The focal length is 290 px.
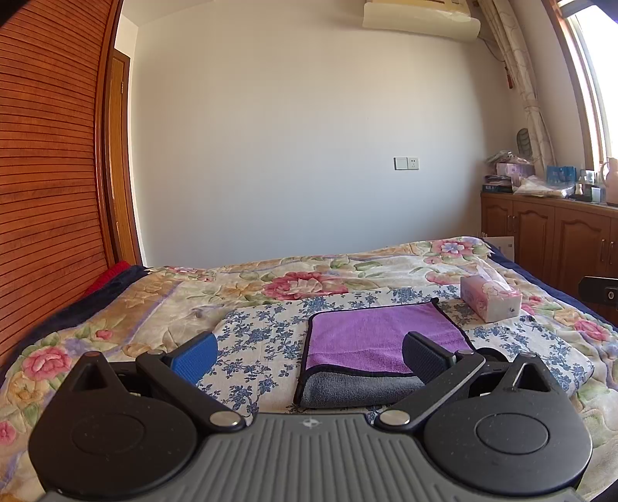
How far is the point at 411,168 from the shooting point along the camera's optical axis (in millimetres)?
1704

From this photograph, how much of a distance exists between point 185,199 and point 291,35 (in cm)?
132.6

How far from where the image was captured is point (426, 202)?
1759 millimetres

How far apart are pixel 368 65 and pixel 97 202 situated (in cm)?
172.8

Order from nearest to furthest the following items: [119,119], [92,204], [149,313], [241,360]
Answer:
[241,360] < [149,313] < [92,204] < [119,119]

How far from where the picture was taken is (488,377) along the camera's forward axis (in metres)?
0.08

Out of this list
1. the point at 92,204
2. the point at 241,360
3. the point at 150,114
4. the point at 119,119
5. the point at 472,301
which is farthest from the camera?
the point at 150,114

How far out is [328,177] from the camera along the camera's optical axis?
1.72 meters

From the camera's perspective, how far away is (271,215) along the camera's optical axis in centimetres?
178.0

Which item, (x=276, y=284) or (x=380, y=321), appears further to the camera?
(x=276, y=284)

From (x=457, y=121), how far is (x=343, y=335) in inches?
72.01

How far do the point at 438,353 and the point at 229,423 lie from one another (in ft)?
0.27

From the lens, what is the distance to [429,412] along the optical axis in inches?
2.42

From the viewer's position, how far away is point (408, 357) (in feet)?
0.42

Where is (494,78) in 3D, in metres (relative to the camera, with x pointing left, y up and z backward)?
(-1.372, 1.426, -1.483)

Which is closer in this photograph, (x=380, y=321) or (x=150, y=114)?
(x=380, y=321)

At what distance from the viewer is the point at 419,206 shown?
69.48 inches

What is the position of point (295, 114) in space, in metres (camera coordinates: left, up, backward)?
(0.105, 0.951, -1.613)

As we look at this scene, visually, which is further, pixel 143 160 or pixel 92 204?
pixel 143 160

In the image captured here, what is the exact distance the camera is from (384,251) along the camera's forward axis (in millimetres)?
1097

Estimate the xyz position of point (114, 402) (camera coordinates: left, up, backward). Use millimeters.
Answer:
(52, -35, -56)

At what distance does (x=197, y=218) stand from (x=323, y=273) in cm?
118.9

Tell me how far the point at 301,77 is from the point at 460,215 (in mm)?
1402
